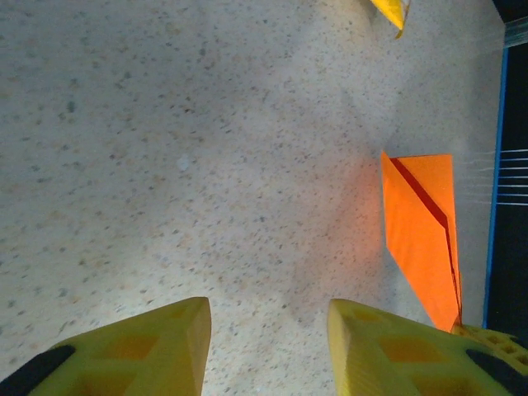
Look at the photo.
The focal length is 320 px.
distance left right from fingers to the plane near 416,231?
0.135 meters right
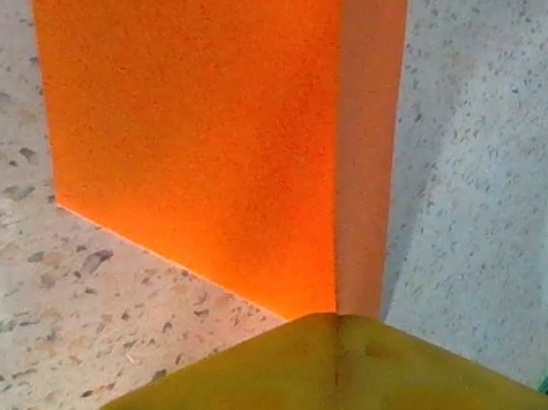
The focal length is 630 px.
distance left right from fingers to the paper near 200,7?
0.018 meters left
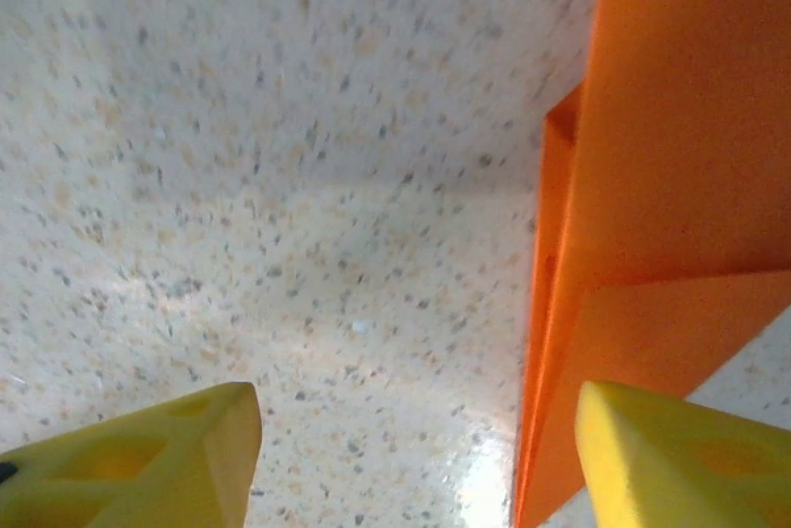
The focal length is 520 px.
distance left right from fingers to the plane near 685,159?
0.072 meters right
